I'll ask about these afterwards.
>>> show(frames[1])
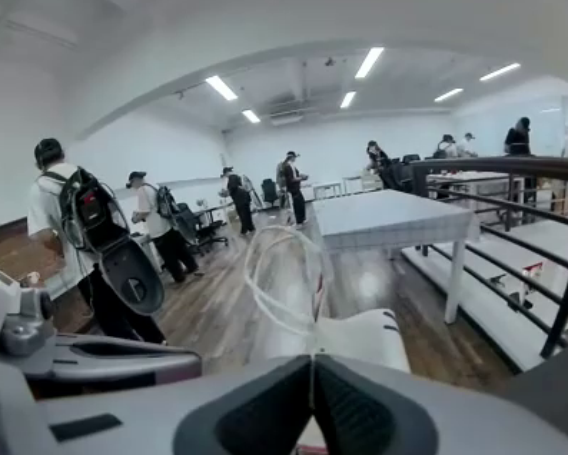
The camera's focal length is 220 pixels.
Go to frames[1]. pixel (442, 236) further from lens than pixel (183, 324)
no
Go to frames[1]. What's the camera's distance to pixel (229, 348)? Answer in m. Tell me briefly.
It's 1.4 metres away.
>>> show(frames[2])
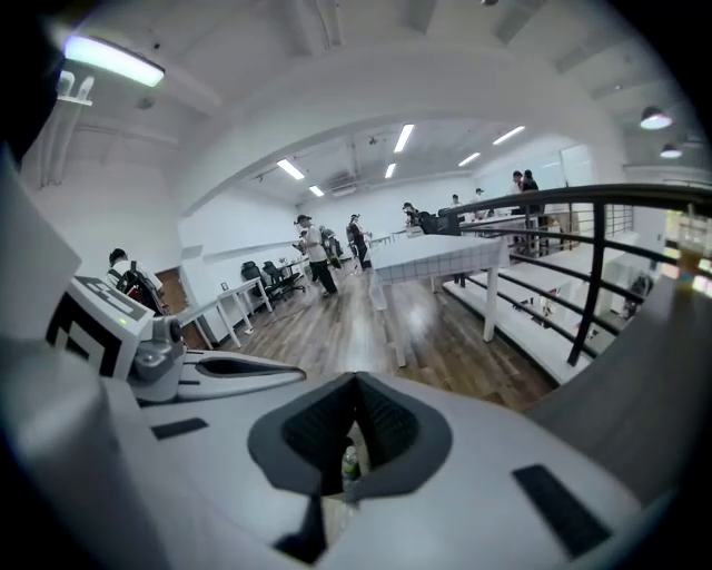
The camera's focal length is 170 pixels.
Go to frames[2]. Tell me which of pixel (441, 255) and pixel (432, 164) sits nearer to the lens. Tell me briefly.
Pixel (441, 255) sits closer.
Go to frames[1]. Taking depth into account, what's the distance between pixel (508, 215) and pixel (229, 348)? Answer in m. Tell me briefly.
About 3.3 metres, straight-line.
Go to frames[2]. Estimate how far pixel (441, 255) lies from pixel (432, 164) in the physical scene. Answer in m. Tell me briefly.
6.5 metres
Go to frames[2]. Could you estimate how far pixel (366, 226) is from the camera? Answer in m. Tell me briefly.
About 5.9 metres from the camera.
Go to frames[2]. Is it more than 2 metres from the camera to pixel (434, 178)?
yes
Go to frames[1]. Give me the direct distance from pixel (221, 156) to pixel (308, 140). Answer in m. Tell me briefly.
2.5 metres or so.
